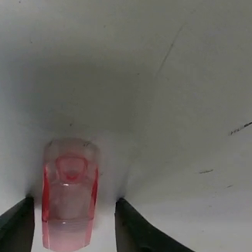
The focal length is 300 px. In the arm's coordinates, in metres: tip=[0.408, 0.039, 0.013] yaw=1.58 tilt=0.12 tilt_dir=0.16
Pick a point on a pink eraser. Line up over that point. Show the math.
Pink eraser: pixel (69, 206)
Going straight down, the gripper lands at: (73, 203)
Offset right in the picture ≈ 0.000 m
Offset up in the picture ≈ 0.028 m
Picture right, in the arm's axes = (cos(yaw), sin(yaw)) = (cos(1.58), sin(1.58)) = (-0.009, 1.000)
Picture up, in the arm's axes = (-sin(yaw), cos(yaw)) = (-1.000, -0.009)
Move = offset right * picture right + offset up * picture up = 0.000 * (-0.009, 1.000) + 0.028 * (-1.000, -0.009) = (-0.028, 0.000) m
Goal = tip + move = (0.408, 0.039) + (-0.028, 0.000) = (0.380, 0.039) m
Distance to move = sqrt((-0.028)^2 + 0.000^2) = 0.028 m
Already lined up (within 0.02 m)? 0.028 >= 0.02, so no
